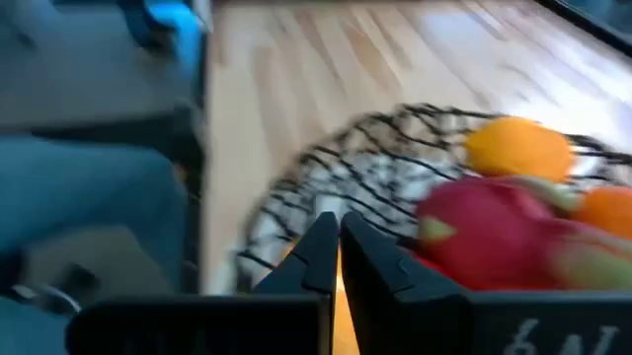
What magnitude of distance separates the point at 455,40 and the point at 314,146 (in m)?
0.392

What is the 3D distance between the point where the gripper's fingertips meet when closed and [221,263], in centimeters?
19.9

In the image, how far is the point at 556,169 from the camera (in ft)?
0.634

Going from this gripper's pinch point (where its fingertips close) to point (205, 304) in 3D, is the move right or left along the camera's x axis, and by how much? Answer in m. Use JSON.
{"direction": "left", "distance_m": 0.023}

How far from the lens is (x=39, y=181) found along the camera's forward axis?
0.548 meters

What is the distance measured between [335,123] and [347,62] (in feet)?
0.525

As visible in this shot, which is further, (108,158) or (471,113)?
(108,158)

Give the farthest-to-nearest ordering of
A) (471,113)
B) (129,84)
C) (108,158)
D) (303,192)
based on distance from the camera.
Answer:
(129,84)
(108,158)
(471,113)
(303,192)

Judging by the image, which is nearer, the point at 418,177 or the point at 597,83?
the point at 418,177

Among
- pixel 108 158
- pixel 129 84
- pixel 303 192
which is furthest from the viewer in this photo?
pixel 129 84

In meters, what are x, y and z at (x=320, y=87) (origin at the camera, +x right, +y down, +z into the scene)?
(0.008, -0.132, 0.472)

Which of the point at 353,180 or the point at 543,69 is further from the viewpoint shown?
the point at 543,69

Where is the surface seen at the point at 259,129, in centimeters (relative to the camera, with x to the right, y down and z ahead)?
(-7.0, -6.0, 40.3)

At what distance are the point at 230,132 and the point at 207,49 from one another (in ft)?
0.718

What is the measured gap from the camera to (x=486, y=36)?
0.606 m

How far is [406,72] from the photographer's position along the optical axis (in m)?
0.509

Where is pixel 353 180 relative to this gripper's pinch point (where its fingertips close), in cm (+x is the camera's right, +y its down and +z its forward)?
(3.0, -1.5, 24.0)

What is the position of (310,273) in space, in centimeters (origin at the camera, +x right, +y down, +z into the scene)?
(-0.1, 2.0, 6.5)

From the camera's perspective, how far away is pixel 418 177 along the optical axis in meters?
0.358

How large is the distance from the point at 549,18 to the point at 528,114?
0.396 metres

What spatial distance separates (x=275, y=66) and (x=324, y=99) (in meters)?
0.112

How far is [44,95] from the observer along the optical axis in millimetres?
1788

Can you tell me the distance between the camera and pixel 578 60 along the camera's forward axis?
1.837ft

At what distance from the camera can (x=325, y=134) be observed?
0.403 metres

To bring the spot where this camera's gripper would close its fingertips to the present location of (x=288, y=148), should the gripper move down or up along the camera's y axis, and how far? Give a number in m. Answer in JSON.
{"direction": "up", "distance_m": 0.053}

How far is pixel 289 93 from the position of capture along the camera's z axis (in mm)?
459

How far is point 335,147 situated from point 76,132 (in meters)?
1.700
